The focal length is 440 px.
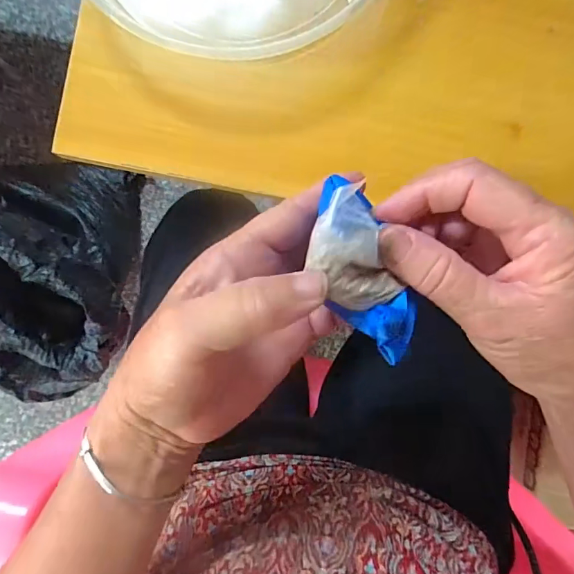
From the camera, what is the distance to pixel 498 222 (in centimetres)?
17.8

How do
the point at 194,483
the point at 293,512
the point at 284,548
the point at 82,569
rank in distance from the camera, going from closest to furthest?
1. the point at 82,569
2. the point at 284,548
3. the point at 293,512
4. the point at 194,483

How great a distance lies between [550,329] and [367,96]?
19.6cm

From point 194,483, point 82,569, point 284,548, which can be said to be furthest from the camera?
point 194,483

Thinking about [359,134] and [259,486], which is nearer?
[359,134]

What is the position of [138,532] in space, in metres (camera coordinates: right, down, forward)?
(-0.074, 0.123, 0.217)

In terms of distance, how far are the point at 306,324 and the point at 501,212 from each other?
103mm

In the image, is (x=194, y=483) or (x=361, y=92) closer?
(x=361, y=92)

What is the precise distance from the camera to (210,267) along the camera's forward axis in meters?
0.188

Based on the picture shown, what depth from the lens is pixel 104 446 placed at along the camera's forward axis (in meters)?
0.200

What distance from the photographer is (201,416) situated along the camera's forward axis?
19.5 cm

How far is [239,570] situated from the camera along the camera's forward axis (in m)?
0.264

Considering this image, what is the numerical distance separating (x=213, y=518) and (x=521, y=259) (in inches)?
10.75

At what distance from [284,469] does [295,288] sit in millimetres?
229

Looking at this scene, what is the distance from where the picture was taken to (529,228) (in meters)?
0.173

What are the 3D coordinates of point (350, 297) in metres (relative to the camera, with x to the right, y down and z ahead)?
(0.026, 0.004, 0.181)

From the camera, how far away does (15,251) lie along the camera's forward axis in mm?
513

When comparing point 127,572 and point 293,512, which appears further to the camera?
point 293,512

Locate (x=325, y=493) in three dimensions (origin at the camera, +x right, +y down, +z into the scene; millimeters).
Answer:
(28, 152, 320)

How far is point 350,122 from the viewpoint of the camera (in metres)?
0.298

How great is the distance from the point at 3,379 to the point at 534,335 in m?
0.685

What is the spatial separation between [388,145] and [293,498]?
0.850 ft

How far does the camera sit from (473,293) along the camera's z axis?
0.581ft
